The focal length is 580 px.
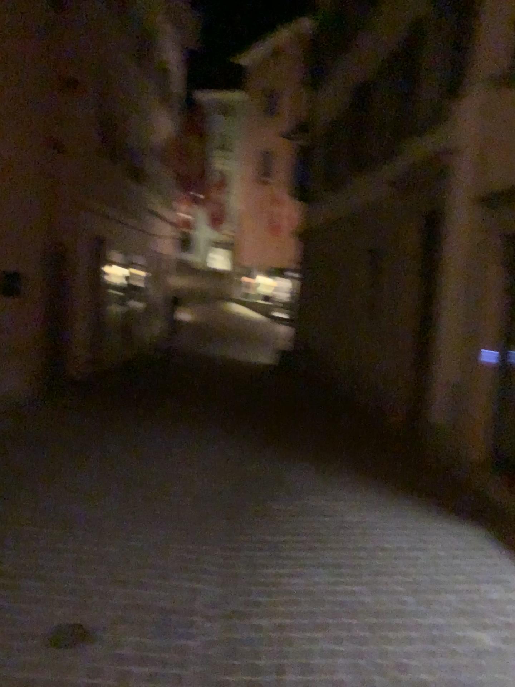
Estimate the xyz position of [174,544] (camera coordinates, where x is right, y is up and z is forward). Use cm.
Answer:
(-52, -131, 362)

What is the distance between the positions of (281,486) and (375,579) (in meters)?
1.64

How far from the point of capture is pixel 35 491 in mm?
4336

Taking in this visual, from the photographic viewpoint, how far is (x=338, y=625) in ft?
9.16

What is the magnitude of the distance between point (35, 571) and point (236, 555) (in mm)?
1149

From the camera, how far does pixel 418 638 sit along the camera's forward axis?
269 cm

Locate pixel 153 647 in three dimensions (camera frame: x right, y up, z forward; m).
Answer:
(-0.46, -1.39, 2.57)

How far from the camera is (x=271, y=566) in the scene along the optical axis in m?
3.38

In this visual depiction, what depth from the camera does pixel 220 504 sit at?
14.3ft

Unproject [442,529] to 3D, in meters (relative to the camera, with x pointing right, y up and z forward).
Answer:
(1.28, -1.32, 3.94)

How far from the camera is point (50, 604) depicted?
2.86 metres

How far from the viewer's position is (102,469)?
4.90 metres

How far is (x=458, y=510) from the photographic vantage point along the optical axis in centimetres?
430

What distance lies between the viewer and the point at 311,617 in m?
2.86
